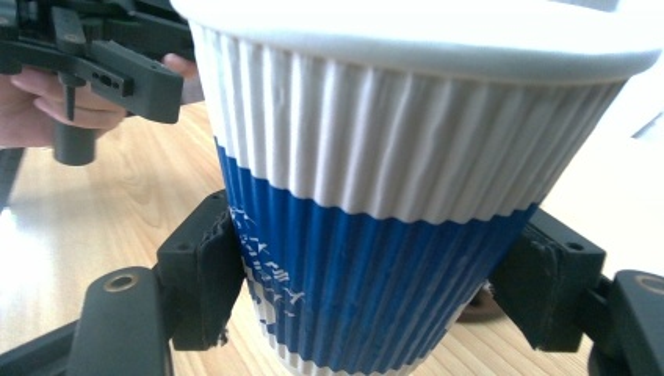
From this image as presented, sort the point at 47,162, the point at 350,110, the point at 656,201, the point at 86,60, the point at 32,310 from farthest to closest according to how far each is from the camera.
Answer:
the point at 47,162 > the point at 656,201 > the point at 32,310 > the point at 86,60 > the point at 350,110

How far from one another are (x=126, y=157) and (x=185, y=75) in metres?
0.197

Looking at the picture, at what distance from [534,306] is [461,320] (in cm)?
14.5

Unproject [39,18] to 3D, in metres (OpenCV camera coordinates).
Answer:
(-0.132, -0.077, 0.154)

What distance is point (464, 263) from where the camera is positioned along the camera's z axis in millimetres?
56

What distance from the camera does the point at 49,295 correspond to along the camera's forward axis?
21.9 centimetres

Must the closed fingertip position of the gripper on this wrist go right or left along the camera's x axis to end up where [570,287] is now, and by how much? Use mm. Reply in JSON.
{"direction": "right", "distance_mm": 36}

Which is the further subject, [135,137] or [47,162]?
[135,137]

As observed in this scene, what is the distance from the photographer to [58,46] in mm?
134

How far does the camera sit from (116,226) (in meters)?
0.275

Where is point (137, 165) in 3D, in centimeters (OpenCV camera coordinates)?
(-20.2, -2.3, 35.2)

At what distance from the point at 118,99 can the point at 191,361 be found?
0.137m

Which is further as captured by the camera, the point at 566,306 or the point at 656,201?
the point at 656,201

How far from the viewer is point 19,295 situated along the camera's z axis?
21.9 centimetres

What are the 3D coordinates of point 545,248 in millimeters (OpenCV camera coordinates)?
(42, 12, 66)

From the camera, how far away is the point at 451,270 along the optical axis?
2.22 inches

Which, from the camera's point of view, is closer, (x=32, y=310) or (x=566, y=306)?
(x=566, y=306)

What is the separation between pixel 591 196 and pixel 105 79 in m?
0.372

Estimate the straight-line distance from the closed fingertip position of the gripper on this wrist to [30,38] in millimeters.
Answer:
148

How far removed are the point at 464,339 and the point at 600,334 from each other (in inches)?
5.75

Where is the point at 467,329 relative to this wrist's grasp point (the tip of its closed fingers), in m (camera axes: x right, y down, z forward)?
(0.070, 0.076, 0.084)

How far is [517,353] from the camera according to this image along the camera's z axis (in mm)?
185

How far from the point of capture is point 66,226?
0.275m

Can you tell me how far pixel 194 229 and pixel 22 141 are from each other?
237 mm

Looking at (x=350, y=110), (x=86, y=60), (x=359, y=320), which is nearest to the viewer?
(x=350, y=110)

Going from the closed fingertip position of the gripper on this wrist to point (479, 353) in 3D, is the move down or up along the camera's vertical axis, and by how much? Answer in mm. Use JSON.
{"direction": "down", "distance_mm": 84}

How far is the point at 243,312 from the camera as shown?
206 mm
